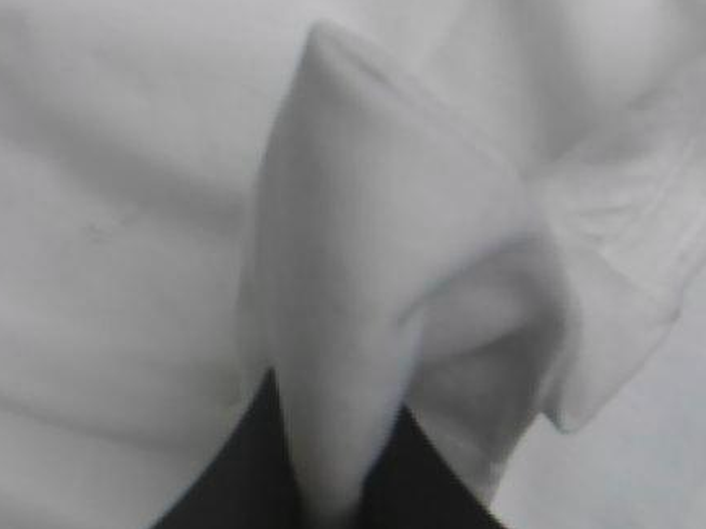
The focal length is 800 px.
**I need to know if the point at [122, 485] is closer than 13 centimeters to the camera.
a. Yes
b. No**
b

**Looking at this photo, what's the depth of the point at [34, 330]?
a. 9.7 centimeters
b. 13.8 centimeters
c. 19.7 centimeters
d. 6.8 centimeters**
c

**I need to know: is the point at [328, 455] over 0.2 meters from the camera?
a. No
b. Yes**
a

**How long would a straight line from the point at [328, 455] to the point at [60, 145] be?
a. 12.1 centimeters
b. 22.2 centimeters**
a

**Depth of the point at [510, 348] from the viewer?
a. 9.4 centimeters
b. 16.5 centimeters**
b

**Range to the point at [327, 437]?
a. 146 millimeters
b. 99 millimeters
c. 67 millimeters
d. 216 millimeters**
b

